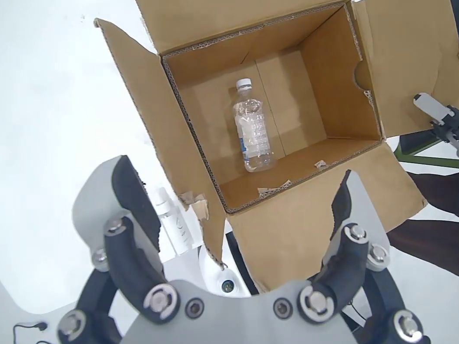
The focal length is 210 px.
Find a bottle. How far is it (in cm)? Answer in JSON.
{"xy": [252, 135], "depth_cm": 41.1}
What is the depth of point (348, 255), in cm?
7.5
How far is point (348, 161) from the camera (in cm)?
34.2
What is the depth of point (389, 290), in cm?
7.3
